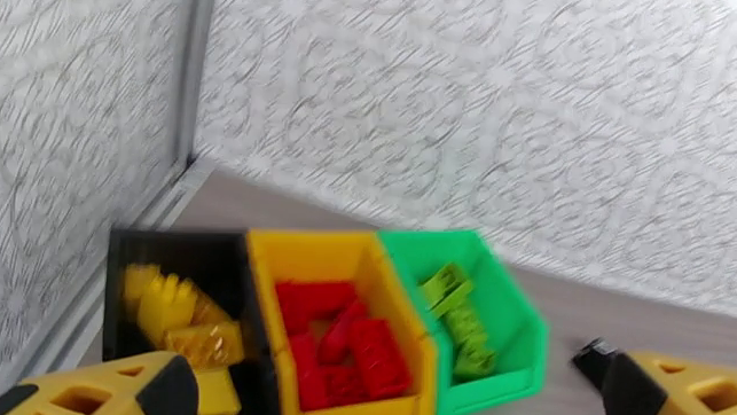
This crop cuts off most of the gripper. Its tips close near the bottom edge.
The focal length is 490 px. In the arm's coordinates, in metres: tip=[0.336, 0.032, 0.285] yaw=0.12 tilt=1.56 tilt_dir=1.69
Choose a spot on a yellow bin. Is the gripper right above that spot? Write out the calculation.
Yellow bin: pixel (313, 248)
Going straight down, the gripper lands: below the picture
Offset right in the picture ≈ -0.003 m
Offset up in the picture ≈ 0.281 m
Picture right, in the arm's axes = (cos(yaw), sin(yaw)) = (cos(0.12), sin(0.12)) = (0.993, 0.120)
Picture up, in the arm's axes = (-sin(yaw), cos(yaw)) = (-0.120, 0.993)
Move = offset right * picture right + offset up * picture up = -0.003 * (0.993, 0.120) + 0.281 * (-0.120, 0.993) = (-0.037, 0.279) m
New position = tip + move = (0.336, 0.032) + (-0.037, 0.279) = (0.299, 0.311) m
Distance to move = sqrt((-0.037)^2 + 0.279^2) = 0.281 m
Lined up (within 0.02 m)? 0.281 >= 0.02, so no
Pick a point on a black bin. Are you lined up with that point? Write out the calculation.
Black bin: pixel (177, 242)
Going straight down, the gripper lands: below the picture
Offset right in the picture ≈ -0.115 m
Offset up in the picture ≈ 0.239 m
Picture right, in the arm's axes = (cos(yaw), sin(yaw)) = (cos(0.12), sin(0.12)) = (0.993, 0.120)
Picture up, in the arm's axes = (-sin(yaw), cos(yaw)) = (-0.120, 0.993)
Move = offset right * picture right + offset up * picture up = -0.115 * (0.993, 0.120) + 0.239 * (-0.120, 0.993) = (-0.143, 0.224) m
New position = tip + move = (0.336, 0.032) + (-0.143, 0.224) = (0.193, 0.256) m
Distance to move = sqrt((-0.143)^2 + 0.224^2) = 0.266 m
Lined up (within 0.02 m)? 0.266 >= 0.02, so no
